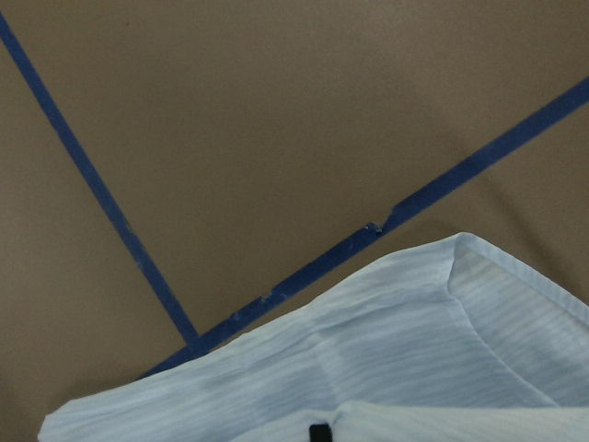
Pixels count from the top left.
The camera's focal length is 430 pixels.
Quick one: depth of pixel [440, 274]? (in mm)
211 millimeters from the camera.
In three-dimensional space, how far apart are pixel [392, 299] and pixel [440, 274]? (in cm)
About 2.7 centimeters, straight-line.
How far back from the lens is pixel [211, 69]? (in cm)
Approximately 24.3 centimeters.
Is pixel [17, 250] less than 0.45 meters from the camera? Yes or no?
Yes
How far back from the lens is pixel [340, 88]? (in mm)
Its depth is about 224 millimeters.
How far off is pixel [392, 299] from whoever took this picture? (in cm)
It's 21.7 centimeters away.
